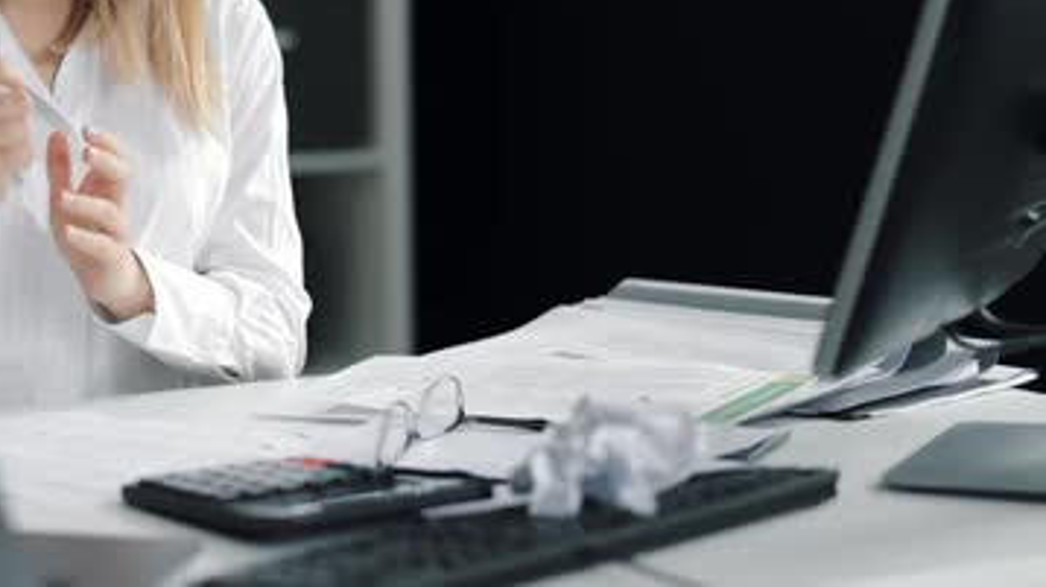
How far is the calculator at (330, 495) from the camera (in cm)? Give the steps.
Opposite edges: (140, 511), (490, 481)
True size parallel to the image plane ≈ 20.3 cm
Apparent size = √((490 − 140)² + (511 − 481)²) = 351 px
Focal length ≈ 3560 px
Distance = focal length × true size ÷ apparent size = 3560 × 20.3 ÷ 351 = 205.9 cm
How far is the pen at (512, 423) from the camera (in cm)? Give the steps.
Opposite edges: (463, 420), (548, 426)
True size parallel to the image plane ≈ 5.5 cm
Apparent size = √((548 − 463)² + (426 − 420)²) = 85 px
Distance = focal length × true size ÷ apparent size = 3560 × 5.5 ÷ 85 = 230.4 cm
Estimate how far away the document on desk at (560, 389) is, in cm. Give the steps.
Opposite edges: (325, 379), (799, 389)
True size parallel to the image plane ≈ 32.1 cm
Apparent size = √((799 − 325)² + (389 − 379)²) = 474 px
Distance = focal length × true size ÷ apparent size = 3560 × 32.1 ÷ 474 = 241.1 cm
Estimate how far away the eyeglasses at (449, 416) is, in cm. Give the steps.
Opposite edges: (378, 423), (544, 431)
True size parallel to the image plane ≈ 10.6 cm
Apparent size = √((544 − 378)² + (431 − 423)²) = 166 px
Distance = focal length × true size ÷ apparent size = 3560 × 10.6 ÷ 166 = 227.3 cm
